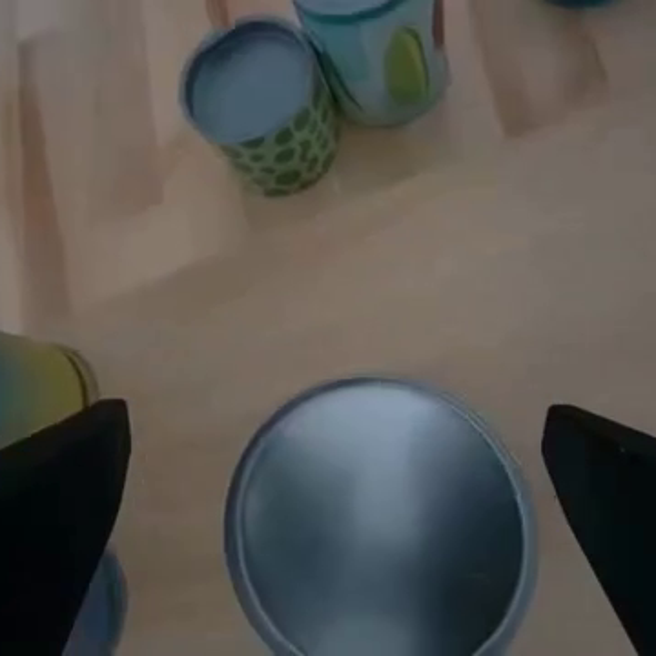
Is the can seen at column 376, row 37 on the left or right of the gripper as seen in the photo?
Right for the can seen at column 376, row 37.
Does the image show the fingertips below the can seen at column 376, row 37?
Yes.
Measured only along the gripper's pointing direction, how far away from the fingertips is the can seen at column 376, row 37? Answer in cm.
15.8 centimetres along the approach axis.
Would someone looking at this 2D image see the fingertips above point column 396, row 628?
Yes.
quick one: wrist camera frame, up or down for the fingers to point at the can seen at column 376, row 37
In the picture, up.
